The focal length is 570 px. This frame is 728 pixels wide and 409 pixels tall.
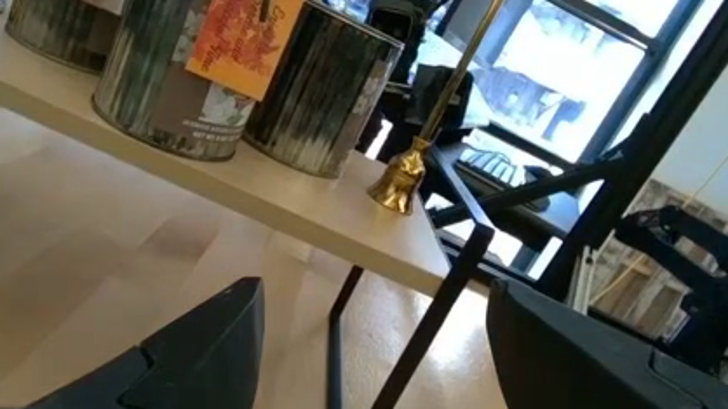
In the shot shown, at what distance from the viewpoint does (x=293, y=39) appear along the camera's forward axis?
31.1 centimetres

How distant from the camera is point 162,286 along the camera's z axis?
1.390 feet

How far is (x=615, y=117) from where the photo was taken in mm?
3553

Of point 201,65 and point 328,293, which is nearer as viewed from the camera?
point 201,65

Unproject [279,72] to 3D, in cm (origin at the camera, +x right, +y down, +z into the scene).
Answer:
(-4.8, -7.5, 31.7)

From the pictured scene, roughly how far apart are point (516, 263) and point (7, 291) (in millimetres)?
770

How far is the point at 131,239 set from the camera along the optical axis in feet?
1.506

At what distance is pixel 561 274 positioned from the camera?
0.803 metres

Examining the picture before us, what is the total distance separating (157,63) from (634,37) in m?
3.675

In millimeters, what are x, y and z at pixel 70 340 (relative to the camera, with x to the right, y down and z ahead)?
(-178, 82, 327)

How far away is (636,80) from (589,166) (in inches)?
122.47

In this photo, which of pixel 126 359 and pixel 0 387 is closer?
pixel 126 359

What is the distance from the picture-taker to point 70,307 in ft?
1.159

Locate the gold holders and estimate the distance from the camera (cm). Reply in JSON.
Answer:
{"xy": [396, 185], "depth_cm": 36.0}

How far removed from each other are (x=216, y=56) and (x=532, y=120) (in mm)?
3470

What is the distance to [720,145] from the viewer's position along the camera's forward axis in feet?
10.683

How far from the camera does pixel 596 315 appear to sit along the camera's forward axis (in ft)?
2.772
